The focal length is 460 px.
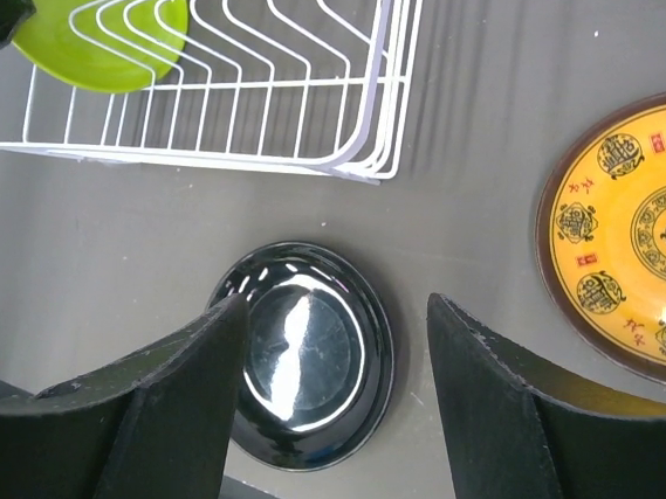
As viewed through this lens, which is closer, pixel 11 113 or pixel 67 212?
pixel 67 212

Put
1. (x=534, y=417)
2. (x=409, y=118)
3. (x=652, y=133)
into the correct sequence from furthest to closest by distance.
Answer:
1. (x=409, y=118)
2. (x=652, y=133)
3. (x=534, y=417)

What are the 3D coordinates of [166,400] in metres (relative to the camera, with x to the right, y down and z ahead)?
(-0.029, 0.027, 0.082)

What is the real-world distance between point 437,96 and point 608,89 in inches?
3.94

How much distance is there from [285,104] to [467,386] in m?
0.290

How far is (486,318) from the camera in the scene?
273 mm

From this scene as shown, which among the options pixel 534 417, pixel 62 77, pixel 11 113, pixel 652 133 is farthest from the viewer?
pixel 11 113

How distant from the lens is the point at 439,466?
277 mm

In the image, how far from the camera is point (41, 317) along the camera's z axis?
44.9 cm

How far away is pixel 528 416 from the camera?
68 millimetres

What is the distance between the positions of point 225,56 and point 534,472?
15.03 inches

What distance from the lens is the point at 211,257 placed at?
366 millimetres

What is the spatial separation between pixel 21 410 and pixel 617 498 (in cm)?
7.1

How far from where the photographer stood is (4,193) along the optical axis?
498 millimetres

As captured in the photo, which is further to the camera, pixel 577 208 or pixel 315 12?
pixel 315 12

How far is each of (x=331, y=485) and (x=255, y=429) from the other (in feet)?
0.206

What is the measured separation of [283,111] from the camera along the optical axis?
1.137 ft

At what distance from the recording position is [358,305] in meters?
0.294

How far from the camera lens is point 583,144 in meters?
0.251

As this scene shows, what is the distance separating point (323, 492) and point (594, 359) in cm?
19.1

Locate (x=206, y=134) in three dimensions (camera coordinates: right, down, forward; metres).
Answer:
(-0.103, -0.094, 0.377)

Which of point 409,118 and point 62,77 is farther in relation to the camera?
point 62,77

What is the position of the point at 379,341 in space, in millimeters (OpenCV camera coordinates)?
(29, 58, 287)
